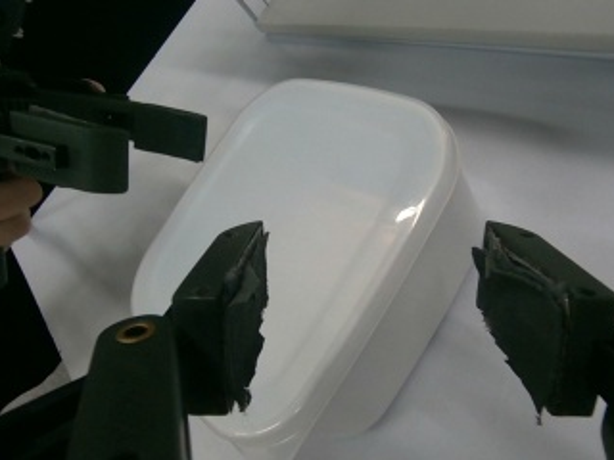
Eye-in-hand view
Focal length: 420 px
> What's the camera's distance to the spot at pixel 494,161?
18.1 cm
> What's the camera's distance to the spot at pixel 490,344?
15.2 cm
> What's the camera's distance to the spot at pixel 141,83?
44.1 cm
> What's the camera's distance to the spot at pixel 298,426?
11.6 cm
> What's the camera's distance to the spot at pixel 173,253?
17.8 cm
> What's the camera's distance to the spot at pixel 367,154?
13.9 cm
